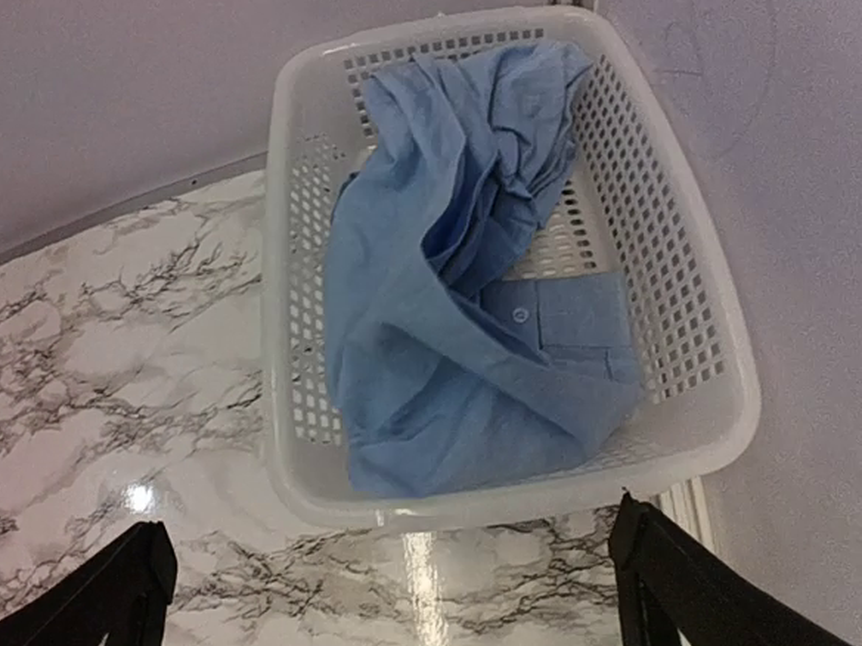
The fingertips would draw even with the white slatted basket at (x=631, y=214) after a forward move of 25.9 centimetres.
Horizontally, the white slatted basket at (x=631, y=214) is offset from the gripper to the right.
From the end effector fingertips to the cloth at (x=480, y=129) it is 27.5 centimetres.
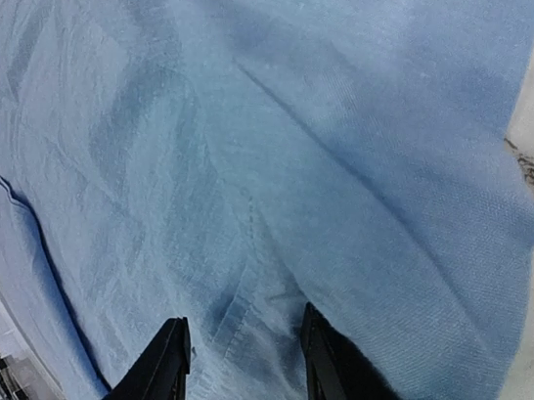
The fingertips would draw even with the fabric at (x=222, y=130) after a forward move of 3.4 centimetres.
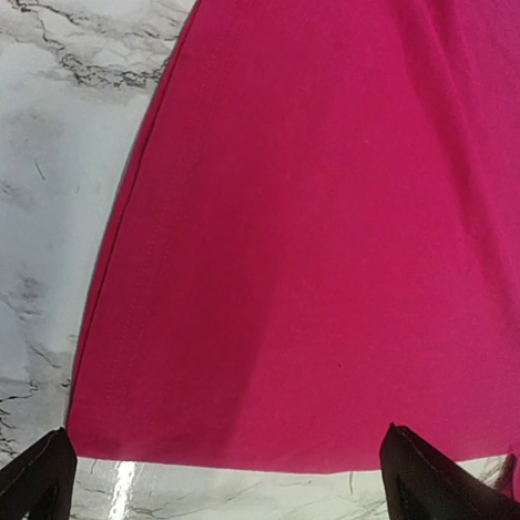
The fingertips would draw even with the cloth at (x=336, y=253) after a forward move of 9.1 centimetres.
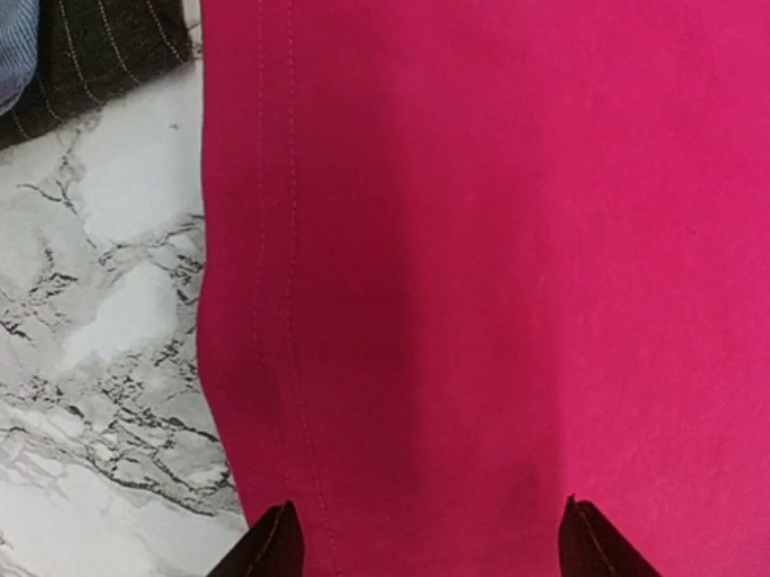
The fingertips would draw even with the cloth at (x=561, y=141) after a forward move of 5.0 centimetres.
